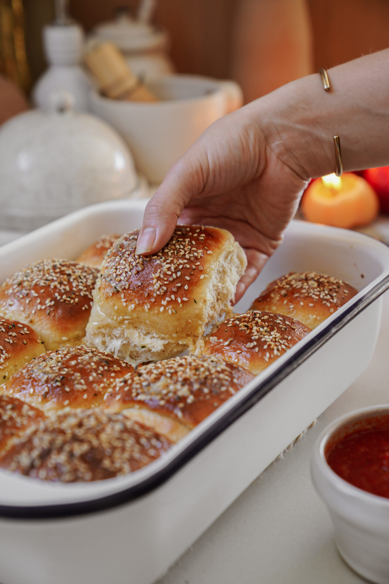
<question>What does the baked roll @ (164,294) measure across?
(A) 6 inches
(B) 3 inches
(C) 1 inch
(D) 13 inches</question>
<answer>(B)</answer>
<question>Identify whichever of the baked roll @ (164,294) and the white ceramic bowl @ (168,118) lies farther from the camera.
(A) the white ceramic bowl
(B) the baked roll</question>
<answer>(A)</answer>
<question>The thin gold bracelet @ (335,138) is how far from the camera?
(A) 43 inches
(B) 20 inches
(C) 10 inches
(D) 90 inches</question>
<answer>(B)</answer>
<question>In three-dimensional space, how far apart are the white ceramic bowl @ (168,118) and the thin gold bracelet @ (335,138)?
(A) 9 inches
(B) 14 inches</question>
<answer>(A)</answer>
